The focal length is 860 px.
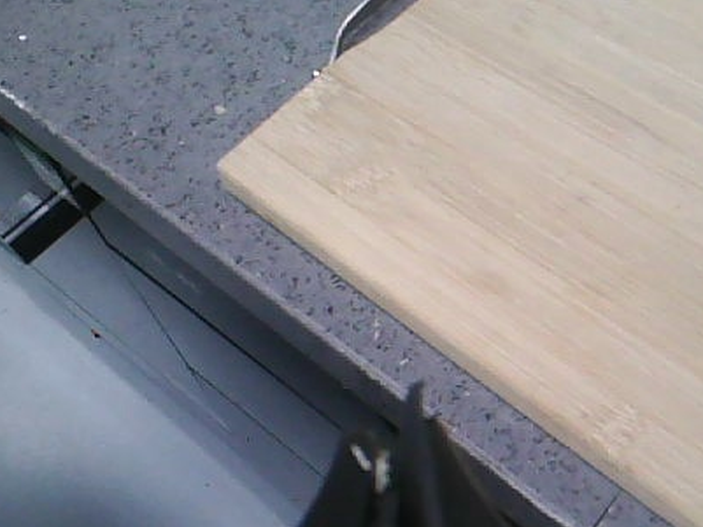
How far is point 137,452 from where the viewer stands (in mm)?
1193

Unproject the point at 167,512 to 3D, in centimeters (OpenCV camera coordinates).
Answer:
(-24.2, 32.7, 115.2)

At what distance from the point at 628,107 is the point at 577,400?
0.421 feet

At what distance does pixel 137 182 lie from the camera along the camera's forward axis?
0.37 meters

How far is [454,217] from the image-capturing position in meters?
0.33

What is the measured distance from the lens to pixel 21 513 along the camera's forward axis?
117.4cm

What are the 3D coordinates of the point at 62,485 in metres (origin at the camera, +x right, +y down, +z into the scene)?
(-0.388, 0.299, 1.184)

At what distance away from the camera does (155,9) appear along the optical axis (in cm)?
42.3

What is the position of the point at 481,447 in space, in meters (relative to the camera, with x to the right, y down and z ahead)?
(0.045, 0.063, 0.296)

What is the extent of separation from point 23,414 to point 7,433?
32 millimetres

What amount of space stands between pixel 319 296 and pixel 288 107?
85 millimetres

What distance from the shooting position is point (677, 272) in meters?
0.30

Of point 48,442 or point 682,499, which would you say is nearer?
point 682,499

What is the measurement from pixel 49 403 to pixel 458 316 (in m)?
1.06

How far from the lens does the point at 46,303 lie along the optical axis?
52.11 inches

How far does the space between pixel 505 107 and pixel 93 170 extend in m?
0.18

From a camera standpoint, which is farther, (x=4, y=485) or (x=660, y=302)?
(x=4, y=485)

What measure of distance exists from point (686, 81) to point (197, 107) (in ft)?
0.69

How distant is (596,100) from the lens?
34.8 centimetres

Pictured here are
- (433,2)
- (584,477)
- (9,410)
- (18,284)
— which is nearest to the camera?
(584,477)

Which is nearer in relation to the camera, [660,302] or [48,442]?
[660,302]

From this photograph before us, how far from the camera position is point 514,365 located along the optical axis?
29.3 cm

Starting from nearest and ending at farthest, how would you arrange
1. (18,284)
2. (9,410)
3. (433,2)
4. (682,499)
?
1. (682,499)
2. (433,2)
3. (9,410)
4. (18,284)
